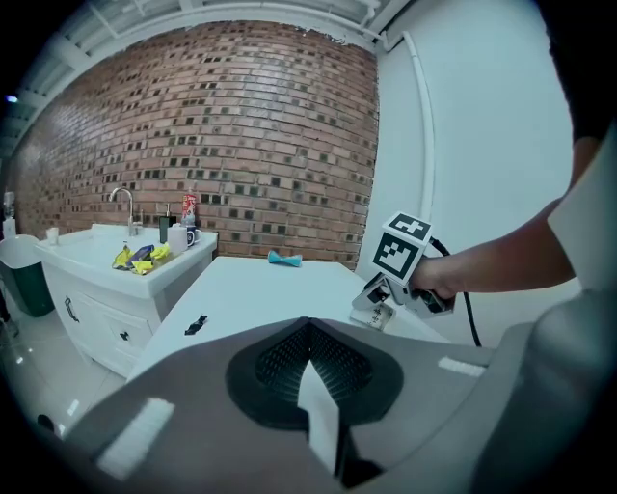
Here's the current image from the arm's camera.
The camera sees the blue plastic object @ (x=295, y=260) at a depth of 58.4 centimetres.
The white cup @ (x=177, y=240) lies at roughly 46.1 centimetres from the camera.
